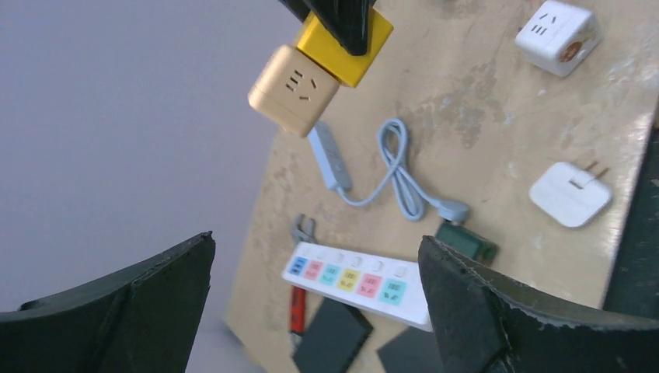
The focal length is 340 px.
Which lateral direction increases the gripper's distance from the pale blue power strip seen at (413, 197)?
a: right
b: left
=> b
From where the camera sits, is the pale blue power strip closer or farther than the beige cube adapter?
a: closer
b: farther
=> b
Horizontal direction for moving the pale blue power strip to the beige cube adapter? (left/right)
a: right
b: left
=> b
